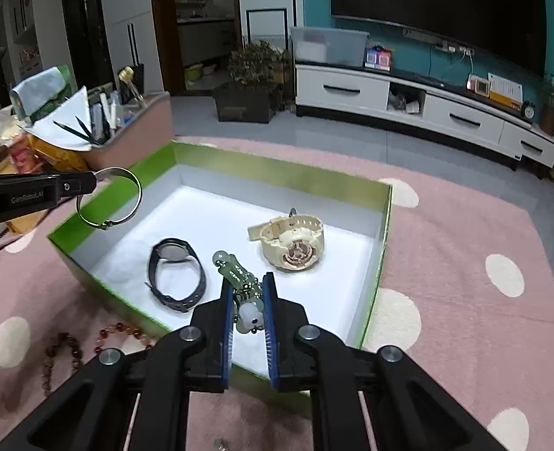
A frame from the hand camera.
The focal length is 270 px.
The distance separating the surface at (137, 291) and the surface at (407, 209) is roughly 33.7 centimetres.
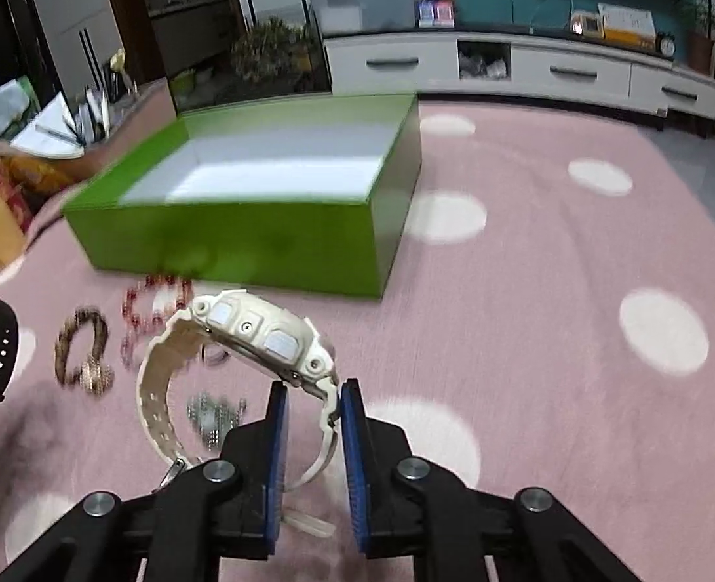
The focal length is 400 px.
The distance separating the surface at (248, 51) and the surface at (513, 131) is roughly 179.0 centimetres.
